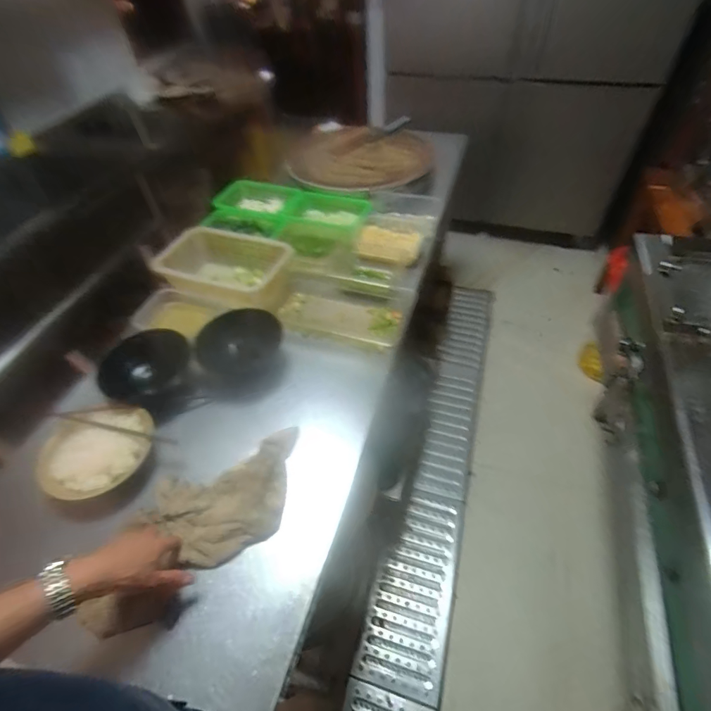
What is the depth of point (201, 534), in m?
0.609
